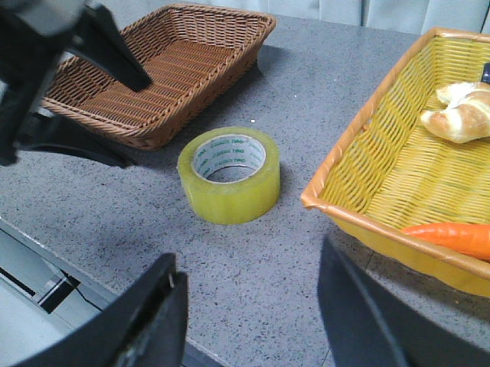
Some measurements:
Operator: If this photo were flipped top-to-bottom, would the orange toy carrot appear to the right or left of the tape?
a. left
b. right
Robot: b
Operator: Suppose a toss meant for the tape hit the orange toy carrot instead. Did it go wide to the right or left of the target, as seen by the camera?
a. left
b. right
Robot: b
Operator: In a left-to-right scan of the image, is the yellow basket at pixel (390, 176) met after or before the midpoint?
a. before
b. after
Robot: b
